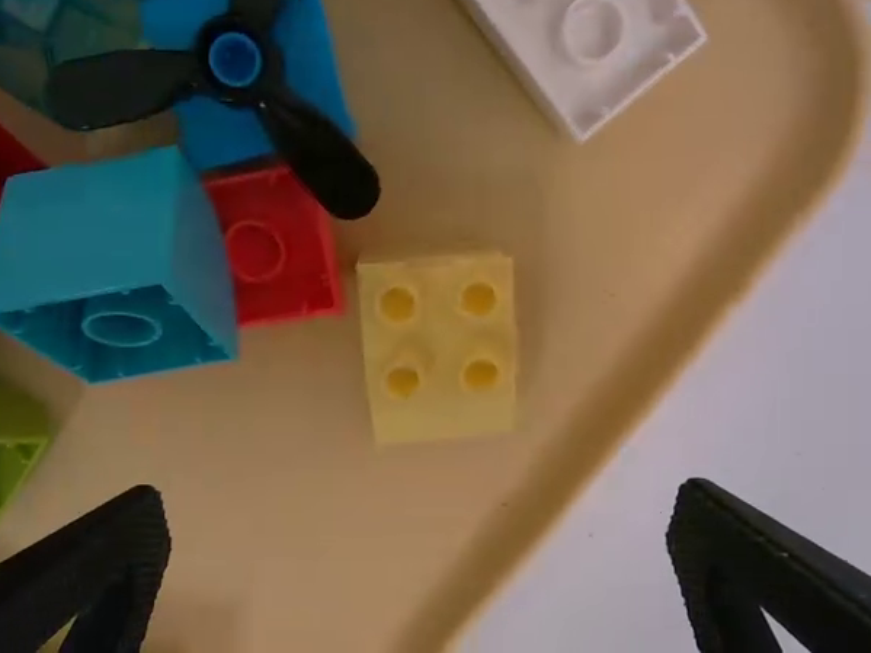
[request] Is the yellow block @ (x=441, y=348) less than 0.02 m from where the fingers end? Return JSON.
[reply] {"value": false}
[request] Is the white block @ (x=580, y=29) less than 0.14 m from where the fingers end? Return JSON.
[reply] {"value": true}
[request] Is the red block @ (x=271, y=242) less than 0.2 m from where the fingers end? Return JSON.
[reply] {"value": true}
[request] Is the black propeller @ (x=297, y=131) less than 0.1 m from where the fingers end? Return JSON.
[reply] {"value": true}
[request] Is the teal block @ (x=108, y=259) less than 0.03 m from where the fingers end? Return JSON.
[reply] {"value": false}
